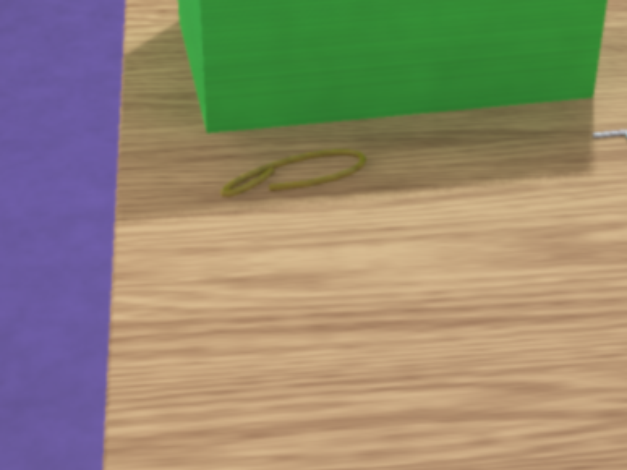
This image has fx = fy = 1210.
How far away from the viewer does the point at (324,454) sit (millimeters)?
It's roughly 611 mm from the lens.
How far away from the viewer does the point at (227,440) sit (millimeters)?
It's roughly 619 mm from the lens.
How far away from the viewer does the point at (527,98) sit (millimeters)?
It's roughly 913 mm from the lens.
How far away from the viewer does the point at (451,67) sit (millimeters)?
It's roughly 885 mm from the lens.
